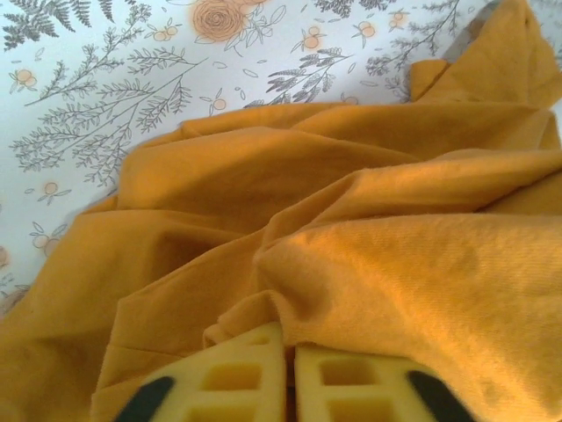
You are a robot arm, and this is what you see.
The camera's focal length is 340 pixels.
* **pixel (x=313, y=54) depth (from camera):** 10.5 inches
* **pixel (x=306, y=21) distance from lens:** 10.8 inches
* **camera range gap pixel (x=189, y=274) over pixel (x=280, y=337):** 2.8 inches
* **distance between pixel (x=370, y=322) and pixel (x=313, y=54):** 9.6 inches
* **depth reading for pixel (x=181, y=147):** 7.9 inches
* **which farther pixel (x=430, y=180) vs pixel (x=370, y=322):** Pixel (x=430, y=180)
